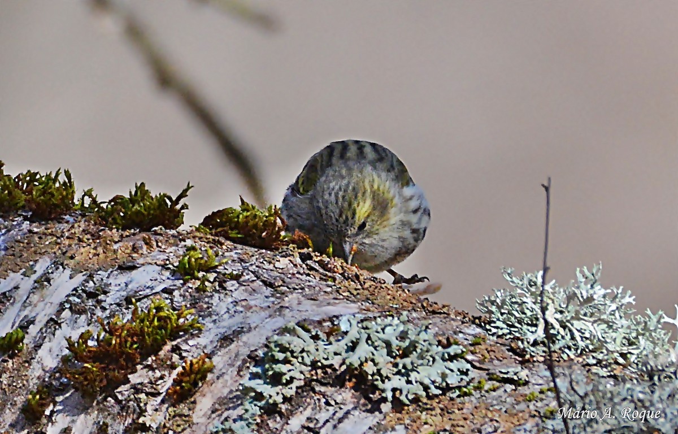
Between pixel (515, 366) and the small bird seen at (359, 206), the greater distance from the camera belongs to the small bird seen at (359, 206).
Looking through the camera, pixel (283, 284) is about 0.206 meters away.
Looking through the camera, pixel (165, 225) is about 0.218 meters away.
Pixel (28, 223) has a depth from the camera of 0.217 meters.
